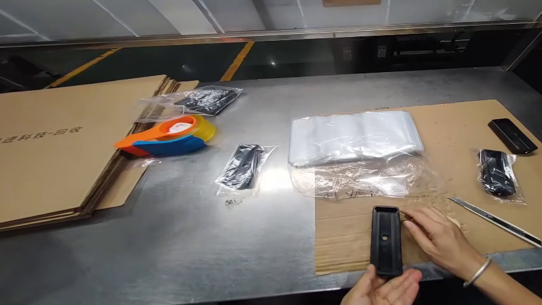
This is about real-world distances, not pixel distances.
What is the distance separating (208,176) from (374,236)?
1.285 feet

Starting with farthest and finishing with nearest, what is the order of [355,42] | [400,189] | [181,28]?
[355,42] → [181,28] → [400,189]

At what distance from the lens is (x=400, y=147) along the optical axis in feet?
1.21

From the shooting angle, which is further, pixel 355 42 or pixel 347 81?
pixel 355 42

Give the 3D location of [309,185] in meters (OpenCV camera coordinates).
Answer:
(0.079, 0.092, 0.435)

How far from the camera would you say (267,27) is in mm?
522

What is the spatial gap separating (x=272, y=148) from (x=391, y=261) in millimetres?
371

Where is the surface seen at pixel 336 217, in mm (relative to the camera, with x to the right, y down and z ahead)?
(120, 163, 380)

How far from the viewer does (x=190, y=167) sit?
1.949ft

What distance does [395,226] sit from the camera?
324 mm

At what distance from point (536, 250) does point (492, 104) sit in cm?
44.7

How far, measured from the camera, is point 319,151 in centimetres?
44.7

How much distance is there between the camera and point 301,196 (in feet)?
1.42

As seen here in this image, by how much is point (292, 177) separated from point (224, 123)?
31.3cm

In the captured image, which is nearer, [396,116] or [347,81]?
[396,116]

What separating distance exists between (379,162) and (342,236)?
0.641 ft

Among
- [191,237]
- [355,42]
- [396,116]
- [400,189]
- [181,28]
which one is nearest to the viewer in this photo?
[400,189]

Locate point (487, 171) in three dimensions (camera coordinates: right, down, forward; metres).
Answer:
(0.414, 0.064, 0.280)

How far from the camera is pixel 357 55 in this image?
2.446 ft

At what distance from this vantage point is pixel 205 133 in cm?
61.2

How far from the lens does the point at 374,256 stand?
31.5 centimetres

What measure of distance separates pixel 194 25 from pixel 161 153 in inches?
16.92

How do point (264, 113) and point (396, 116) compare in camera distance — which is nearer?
point (396, 116)
